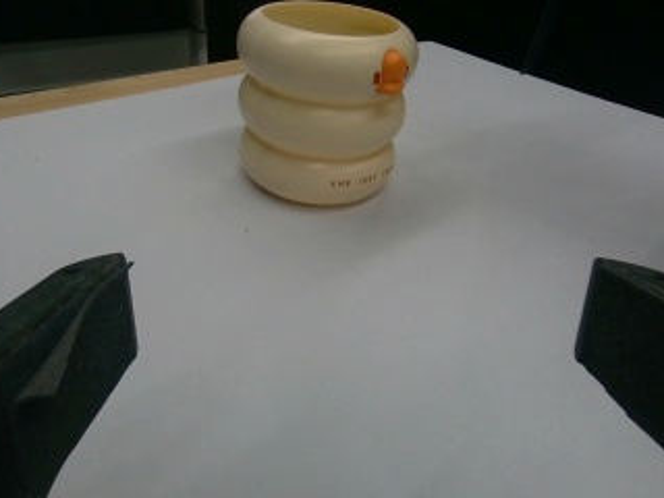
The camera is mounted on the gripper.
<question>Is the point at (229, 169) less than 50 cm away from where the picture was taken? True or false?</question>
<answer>True</answer>
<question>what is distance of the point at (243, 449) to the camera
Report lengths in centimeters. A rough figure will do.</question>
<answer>Approx. 16 cm</answer>
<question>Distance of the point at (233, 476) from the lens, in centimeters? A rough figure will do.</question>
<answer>Approx. 15 cm</answer>
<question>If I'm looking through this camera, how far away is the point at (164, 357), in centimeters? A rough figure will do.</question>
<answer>Approx. 18 cm</answer>
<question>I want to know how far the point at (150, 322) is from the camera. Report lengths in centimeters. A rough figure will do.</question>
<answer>Approx. 20 cm</answer>
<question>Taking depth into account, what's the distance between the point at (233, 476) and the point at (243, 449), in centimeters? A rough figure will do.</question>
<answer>Approx. 1 cm</answer>
